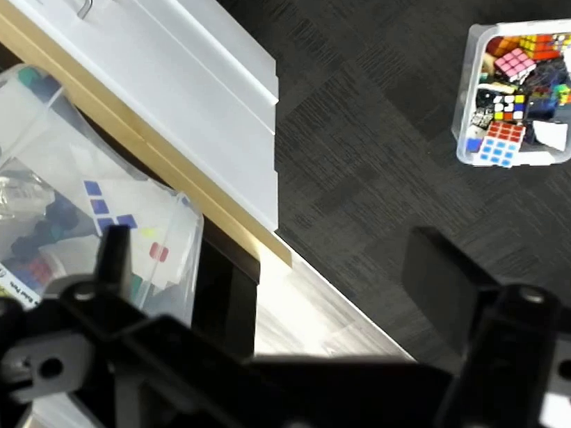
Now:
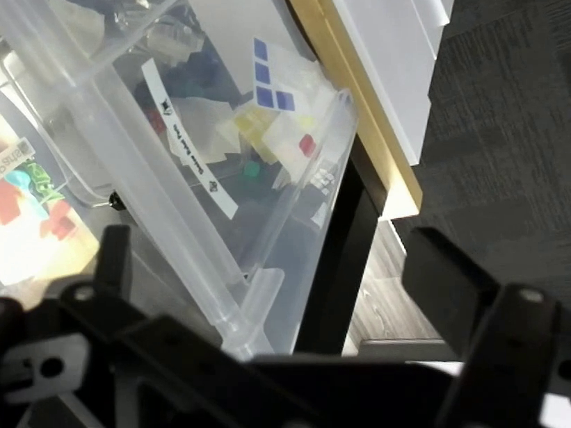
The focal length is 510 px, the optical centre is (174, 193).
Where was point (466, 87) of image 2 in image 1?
[327, 141]
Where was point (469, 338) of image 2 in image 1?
on the gripper
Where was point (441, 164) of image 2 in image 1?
[339, 211]
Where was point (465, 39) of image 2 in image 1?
[309, 104]
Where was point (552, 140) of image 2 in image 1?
[413, 160]
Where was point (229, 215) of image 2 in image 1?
hidden
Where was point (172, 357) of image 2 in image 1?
on the gripper
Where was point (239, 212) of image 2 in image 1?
hidden
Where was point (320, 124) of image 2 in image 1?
[163, 230]
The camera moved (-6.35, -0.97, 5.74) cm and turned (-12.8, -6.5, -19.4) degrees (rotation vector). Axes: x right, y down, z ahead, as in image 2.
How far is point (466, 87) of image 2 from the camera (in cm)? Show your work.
Match in image 1: (327, 141)
Lens distortion: small
Without the rotation = (327, 141) rotated by (12.8, 6.5, 19.4) degrees = (429, 88)
Shift in x = 429 - 466 = -37 px
Pixels from centre = 429 - 174 = 255 px
Depth = (focal length * move right - pixels from centre * move ahead) / shift = (510 * (-6.35) - 255 * 5.74) / (-37) = (-3238.5 - 1463.7) / (-37) = -4702.2 / (-37) = 127.1 cm
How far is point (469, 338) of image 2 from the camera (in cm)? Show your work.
Match in image 1: it moves with the camera, so can't triangulate
Depth ~ 12.9 cm
